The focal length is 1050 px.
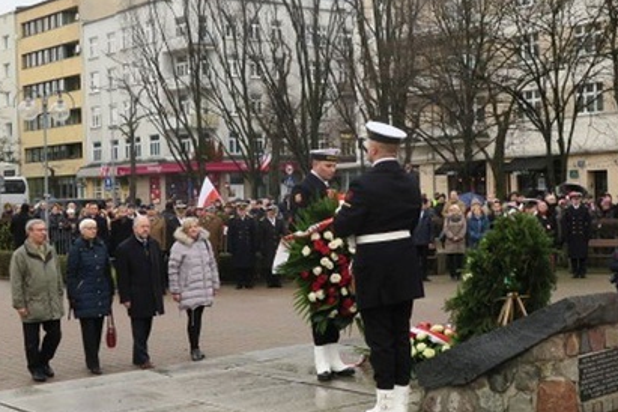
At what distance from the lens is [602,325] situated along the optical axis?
696 centimetres

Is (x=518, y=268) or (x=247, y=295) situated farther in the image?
(x=247, y=295)

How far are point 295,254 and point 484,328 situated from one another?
1875 millimetres

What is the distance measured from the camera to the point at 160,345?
14.2m

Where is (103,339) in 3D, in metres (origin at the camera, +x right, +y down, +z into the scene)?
(-2.92, 1.89, 15.05)

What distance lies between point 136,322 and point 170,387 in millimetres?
3336

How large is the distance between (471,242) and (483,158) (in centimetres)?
2793

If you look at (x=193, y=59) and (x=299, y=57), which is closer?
(x=299, y=57)

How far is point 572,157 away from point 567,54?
13.7 m

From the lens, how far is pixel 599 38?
34279 millimetres

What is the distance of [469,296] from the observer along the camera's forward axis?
797 cm

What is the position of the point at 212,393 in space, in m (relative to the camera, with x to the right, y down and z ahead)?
(-0.77, 1.51, 8.54)

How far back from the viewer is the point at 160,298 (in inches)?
478

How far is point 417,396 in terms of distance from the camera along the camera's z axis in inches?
311

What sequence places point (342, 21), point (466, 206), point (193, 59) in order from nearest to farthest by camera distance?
1. point (466, 206)
2. point (342, 21)
3. point (193, 59)

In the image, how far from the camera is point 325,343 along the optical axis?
29.3 ft

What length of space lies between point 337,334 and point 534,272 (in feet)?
6.39

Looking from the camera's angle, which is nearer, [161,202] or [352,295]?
[352,295]

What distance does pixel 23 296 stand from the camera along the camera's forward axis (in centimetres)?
1113

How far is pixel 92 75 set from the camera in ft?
260

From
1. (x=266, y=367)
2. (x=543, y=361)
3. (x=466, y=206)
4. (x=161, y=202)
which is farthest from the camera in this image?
(x=161, y=202)

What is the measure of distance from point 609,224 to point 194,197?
31.0 m

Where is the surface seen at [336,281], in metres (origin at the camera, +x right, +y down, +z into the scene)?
(0.23, 0.63, 8.79)
